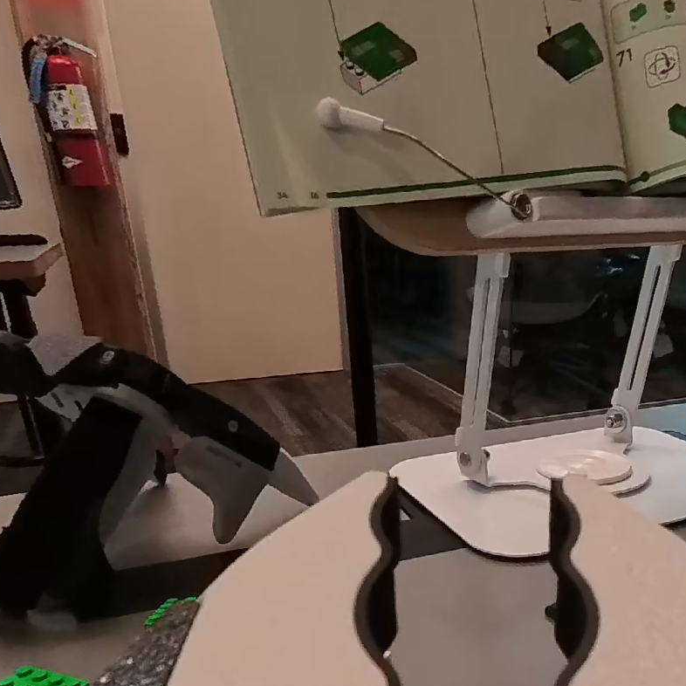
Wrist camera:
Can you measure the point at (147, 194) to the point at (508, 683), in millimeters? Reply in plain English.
The distance from the point at (147, 194) to the point at (508, 683) is 3651 millimeters.

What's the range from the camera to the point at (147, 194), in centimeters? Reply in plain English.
The distance between the lens and the point at (147, 194) is 371.0 centimeters.

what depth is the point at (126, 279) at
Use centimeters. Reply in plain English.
Along the camera's viewing axis, the point at (126, 279) is 238.2 centimeters out.

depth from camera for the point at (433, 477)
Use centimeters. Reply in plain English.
The distance from the camera to the point at (433, 477) is 44.9 centimeters.

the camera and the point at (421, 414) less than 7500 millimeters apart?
yes

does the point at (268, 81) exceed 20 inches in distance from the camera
no

